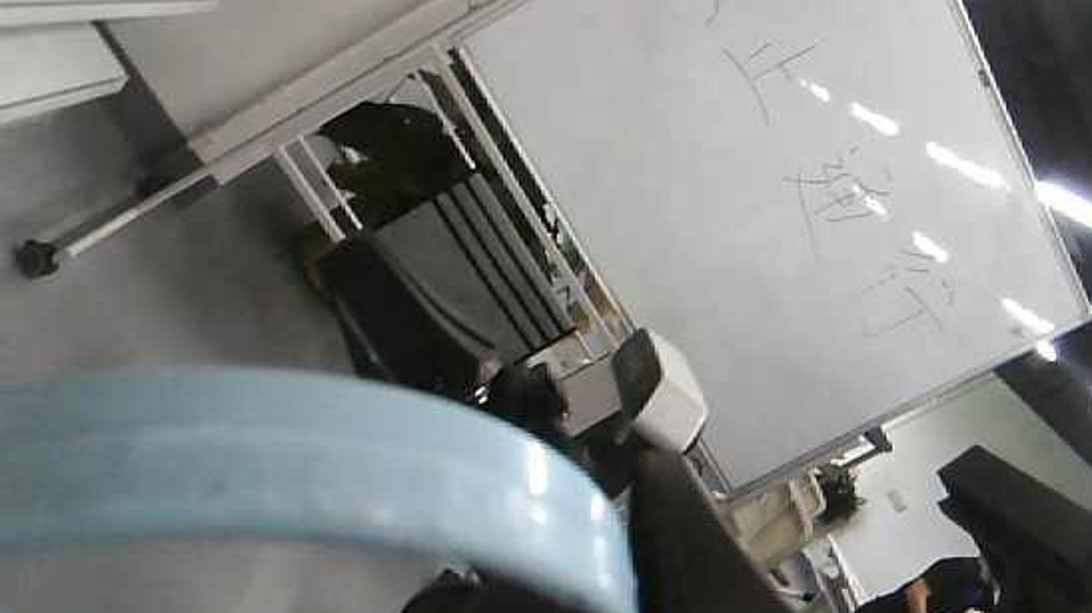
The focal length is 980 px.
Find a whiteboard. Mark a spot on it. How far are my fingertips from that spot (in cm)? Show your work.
Where the fingertips would meet: at (612, 524), depth ≈ 12.0 cm
Whiteboard: at (747, 98), depth ≈ 196.2 cm
Ahead = object depth − fingertip depth = 196.2 − 12.0 = 184.2 cm
Right of the fingertips ≈ 27.3 cm
Down from the fingertips ≈ -38.7 cm
Total distance = √(ahead² + right² + down²) = √(184.2² + 27.3² + (-38.7)²) = 190.2 cm
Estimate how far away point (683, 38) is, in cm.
191.6
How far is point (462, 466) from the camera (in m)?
0.085
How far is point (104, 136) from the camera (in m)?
2.146
